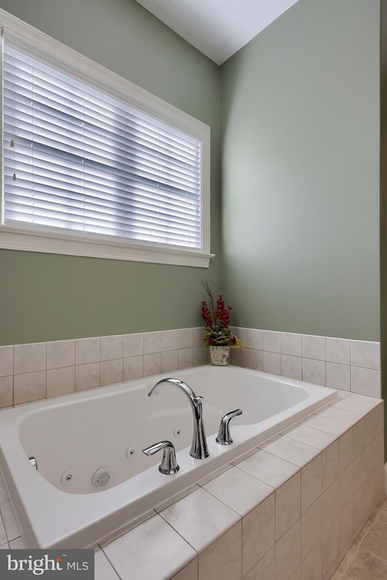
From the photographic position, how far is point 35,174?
162 centimetres

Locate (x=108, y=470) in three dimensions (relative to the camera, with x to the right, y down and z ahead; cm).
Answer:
(-41, 87, 150)

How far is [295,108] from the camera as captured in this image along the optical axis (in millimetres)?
2049

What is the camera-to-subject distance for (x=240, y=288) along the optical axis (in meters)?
2.41

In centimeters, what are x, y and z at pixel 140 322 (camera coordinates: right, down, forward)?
(-35, 21, 203)

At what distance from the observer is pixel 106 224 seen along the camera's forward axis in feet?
6.22

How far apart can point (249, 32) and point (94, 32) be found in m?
1.16

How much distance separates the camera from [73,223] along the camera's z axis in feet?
5.75

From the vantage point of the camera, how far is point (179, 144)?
7.68 ft

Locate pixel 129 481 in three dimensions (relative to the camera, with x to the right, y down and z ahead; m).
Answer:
(-0.19, 0.56, 0.90)

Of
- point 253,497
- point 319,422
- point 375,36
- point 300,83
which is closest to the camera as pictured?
point 253,497

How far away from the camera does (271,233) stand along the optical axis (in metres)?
2.20

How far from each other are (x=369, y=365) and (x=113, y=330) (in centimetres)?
147

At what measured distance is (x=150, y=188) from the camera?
7.05 feet

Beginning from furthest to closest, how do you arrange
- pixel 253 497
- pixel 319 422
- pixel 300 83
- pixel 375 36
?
pixel 300 83 → pixel 375 36 → pixel 319 422 → pixel 253 497

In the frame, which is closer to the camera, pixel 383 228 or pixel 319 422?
pixel 319 422

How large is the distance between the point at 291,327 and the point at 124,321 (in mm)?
1098

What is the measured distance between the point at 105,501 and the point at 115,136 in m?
1.91

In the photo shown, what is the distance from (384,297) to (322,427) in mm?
853

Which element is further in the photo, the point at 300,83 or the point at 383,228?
the point at 300,83

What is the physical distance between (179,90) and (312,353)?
2073 millimetres

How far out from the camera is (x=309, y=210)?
6.46 ft

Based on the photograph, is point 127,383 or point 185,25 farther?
point 185,25
